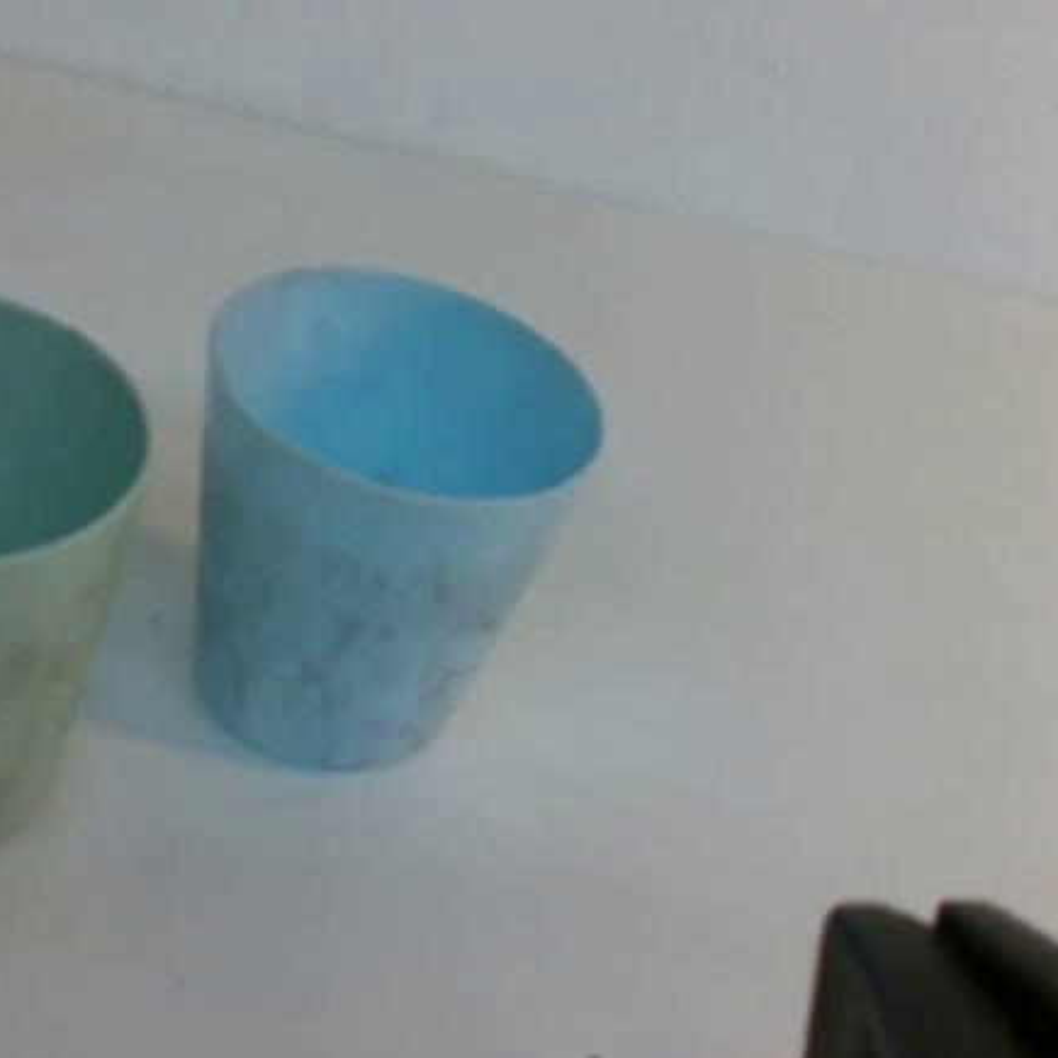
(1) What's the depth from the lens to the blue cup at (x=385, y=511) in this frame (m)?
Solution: About 0.258m.
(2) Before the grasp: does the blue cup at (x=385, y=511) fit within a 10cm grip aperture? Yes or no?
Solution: yes
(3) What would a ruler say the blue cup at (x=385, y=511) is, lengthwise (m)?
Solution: Best guess, 0.106m.
